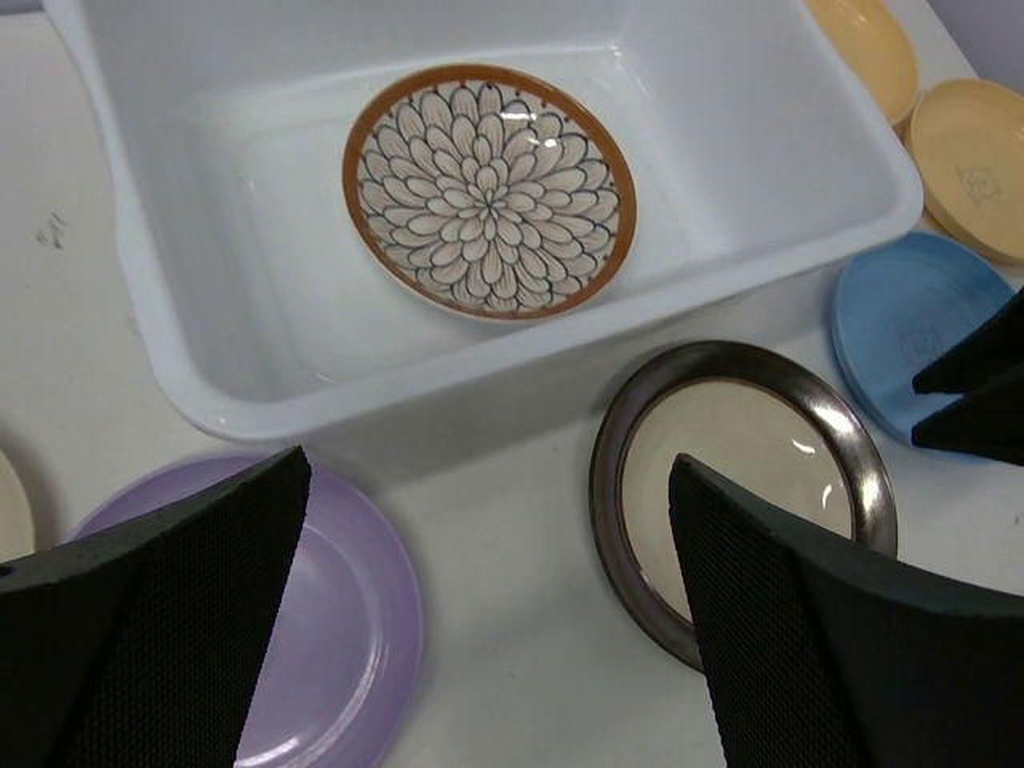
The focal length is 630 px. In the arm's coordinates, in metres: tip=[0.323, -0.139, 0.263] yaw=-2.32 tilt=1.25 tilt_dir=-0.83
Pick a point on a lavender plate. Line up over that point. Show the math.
Lavender plate: pixel (340, 672)
Going straight down, the gripper lands at: (415, 558)
Gap right in the picture ~ -0.038 m
Gap up in the picture ~ -0.063 m
Picture right, in the arm's axes = (cos(yaw), sin(yaw)) = (cos(-2.32), sin(-2.32)) = (-0.681, -0.732)
Picture up, in the arm's axes = (-sin(yaw), cos(yaw)) = (0.732, -0.681)
Move = gap right * picture right + gap up * picture up = -0.038 * (-0.681, -0.732) + (-0.063) * (0.732, -0.681) = (-0.020, 0.071) m
New position = tip + move = (0.323, -0.139) + (-0.020, 0.071) = (0.303, -0.068) m
Distance to move = sqrt((-0.020)**2 + 0.071**2) = 0.074 m
Lined up already (within 0.02 m)? 0.074 >= 0.02, so no
